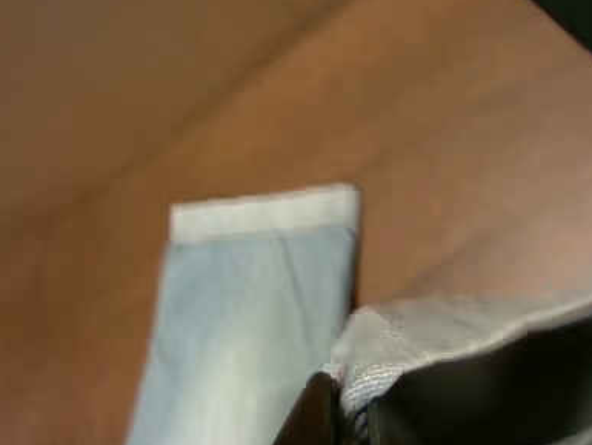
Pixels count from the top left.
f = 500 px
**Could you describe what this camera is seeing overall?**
It's a blurry close-up of a brown, wood-like surface with a pale blue, cloth-like item that has a white band along its top. At the lower right, a whitish textured material curves around a dark area, with dark, narrow parts at the bottom edge. A small dark green patch shows in the top right corner.

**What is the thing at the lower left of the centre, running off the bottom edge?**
A pale blue, cloth-like item with a white band

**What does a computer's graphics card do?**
It processes and produces the images shown on the screen.

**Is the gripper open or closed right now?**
Hard to tell; it's mostly out of view

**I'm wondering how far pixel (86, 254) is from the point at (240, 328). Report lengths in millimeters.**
250 mm

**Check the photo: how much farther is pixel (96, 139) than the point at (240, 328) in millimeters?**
99 mm

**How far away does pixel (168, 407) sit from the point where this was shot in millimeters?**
463 mm

